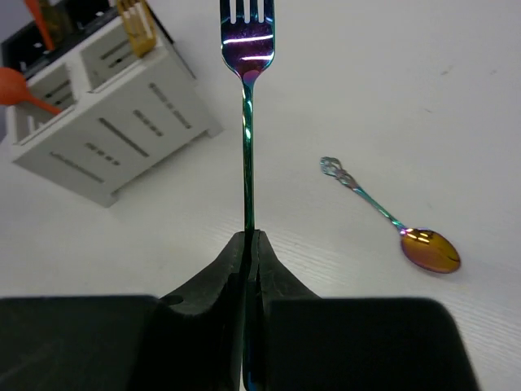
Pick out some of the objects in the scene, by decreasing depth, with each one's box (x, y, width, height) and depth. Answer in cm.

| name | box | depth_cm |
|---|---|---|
| orange spoon | [0, 68, 61, 48] | 33.6 |
| white plastic utensil holder | [7, 18, 214, 189] | 32.6 |
| iridescent metal spoon | [321, 157, 140, 117] | 27.3 |
| gold fork | [116, 0, 40, 58] | 26.5 |

